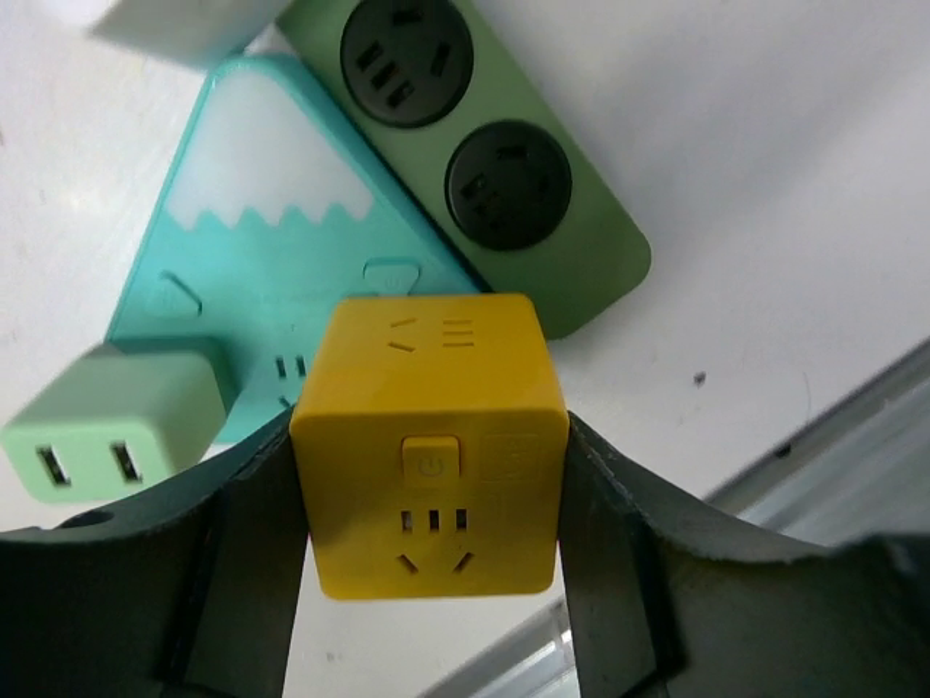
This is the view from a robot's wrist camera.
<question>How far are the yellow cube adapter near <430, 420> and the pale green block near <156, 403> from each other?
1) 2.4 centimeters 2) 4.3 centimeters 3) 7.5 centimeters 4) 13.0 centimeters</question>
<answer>3</answer>
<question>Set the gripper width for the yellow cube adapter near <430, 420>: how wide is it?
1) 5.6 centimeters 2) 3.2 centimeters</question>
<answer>1</answer>
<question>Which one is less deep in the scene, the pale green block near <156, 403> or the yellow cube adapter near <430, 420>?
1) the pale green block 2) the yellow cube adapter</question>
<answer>2</answer>
